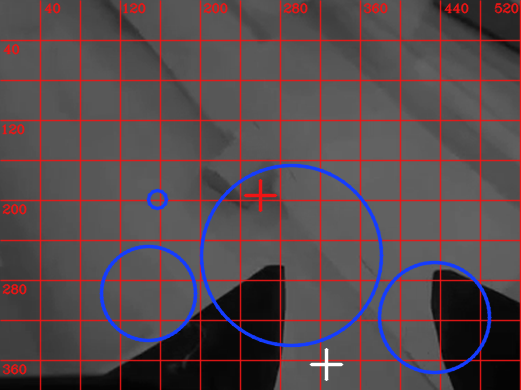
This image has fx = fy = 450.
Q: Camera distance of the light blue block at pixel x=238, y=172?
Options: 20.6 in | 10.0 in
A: 10.0 in
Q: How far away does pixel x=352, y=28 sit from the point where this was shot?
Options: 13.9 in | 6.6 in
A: 13.9 in
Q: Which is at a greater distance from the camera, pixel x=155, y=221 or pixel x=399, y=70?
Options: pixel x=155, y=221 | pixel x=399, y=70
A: pixel x=399, y=70
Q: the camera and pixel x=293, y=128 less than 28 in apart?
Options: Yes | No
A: Yes
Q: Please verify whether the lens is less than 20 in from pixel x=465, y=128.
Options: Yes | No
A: Yes
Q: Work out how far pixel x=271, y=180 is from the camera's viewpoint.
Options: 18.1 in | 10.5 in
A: 10.5 in
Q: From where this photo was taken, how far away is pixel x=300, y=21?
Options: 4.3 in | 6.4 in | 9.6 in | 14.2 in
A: 14.2 in
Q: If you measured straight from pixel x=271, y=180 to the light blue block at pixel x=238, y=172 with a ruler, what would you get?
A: 0.9 in.
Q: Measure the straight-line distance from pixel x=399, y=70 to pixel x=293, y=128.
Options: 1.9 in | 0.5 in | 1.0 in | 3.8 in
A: 3.8 in
